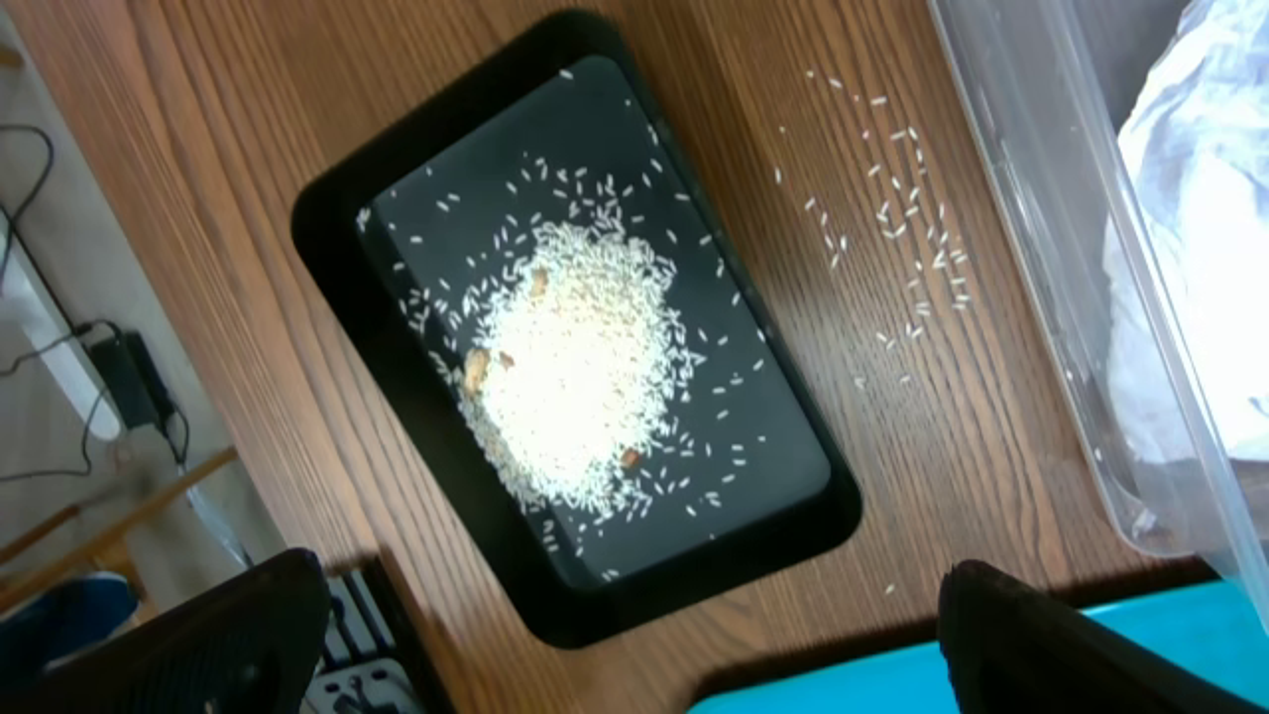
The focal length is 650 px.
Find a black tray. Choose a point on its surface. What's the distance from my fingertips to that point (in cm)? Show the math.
Where the fingertips would meet: at (630, 587), depth: about 9.5 cm
Black tray: at (526, 112), depth: about 31.9 cm
Ahead = object depth - fingertip depth = 31.9 - 9.5 = 22.4 cm
Right of the fingertips: about -5.4 cm
Down from the fingertips: about -15.6 cm
Total distance = sqrt(ahead^2 + right^2 + down^2) = sqrt(22.4^2 + (-5.4)^2 + (-15.6)^2) = 27.8 cm
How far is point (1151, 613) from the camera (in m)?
0.320
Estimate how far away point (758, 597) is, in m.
0.357
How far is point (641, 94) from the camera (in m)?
0.307
